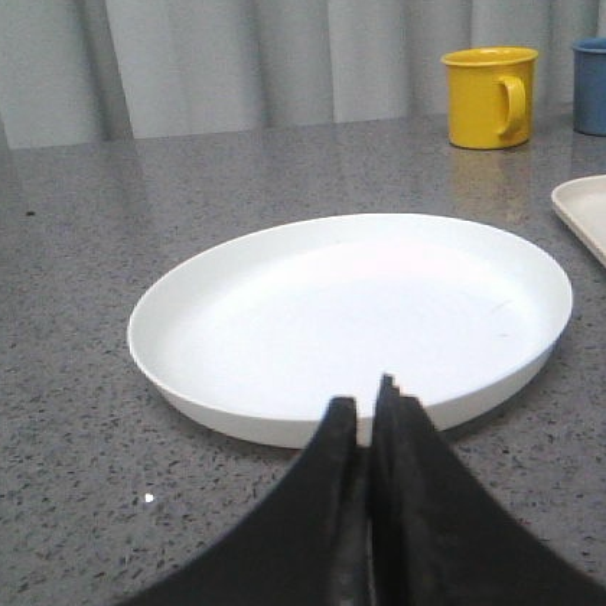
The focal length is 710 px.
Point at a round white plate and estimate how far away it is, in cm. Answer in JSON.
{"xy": [287, 318], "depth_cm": 32.8}
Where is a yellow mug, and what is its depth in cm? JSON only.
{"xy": [489, 80], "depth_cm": 54.2}
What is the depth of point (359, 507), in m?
0.09
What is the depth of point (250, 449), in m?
0.24
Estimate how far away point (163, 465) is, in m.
0.24
